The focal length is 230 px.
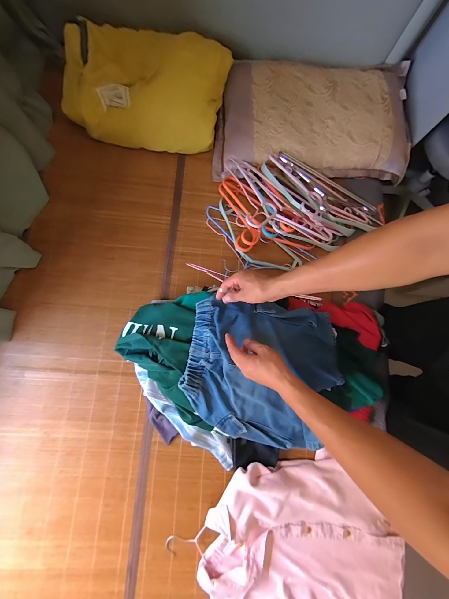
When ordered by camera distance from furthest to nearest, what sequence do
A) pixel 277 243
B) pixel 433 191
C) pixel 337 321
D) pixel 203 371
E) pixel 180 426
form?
pixel 433 191 > pixel 277 243 > pixel 337 321 > pixel 180 426 > pixel 203 371

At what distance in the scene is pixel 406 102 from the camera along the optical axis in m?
0.925

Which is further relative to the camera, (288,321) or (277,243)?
(277,243)

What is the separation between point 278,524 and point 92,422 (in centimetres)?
60.1

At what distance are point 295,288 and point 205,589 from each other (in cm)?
81.0

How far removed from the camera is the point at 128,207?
82.4 cm

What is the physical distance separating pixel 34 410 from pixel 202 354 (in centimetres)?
57.2

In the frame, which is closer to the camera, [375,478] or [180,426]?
[375,478]

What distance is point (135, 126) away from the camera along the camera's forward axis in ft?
2.514

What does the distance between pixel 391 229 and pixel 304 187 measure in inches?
21.00

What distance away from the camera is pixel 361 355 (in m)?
0.731

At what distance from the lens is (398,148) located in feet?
2.738

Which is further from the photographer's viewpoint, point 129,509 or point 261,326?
point 129,509

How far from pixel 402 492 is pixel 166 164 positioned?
3.303 feet

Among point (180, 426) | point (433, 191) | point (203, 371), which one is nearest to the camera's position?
point (203, 371)

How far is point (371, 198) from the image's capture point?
1.343 meters

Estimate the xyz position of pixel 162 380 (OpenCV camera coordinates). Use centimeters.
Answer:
(-15.2, 20.0, 57.8)

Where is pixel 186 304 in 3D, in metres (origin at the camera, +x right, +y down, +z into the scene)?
(-0.100, 0.013, 0.623)

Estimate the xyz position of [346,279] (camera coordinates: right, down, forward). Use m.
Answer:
(0.212, -0.035, 0.409)

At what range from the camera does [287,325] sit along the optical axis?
2.033ft

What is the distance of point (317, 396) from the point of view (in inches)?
14.98

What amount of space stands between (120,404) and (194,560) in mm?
462

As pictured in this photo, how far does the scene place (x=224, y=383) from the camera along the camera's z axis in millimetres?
577
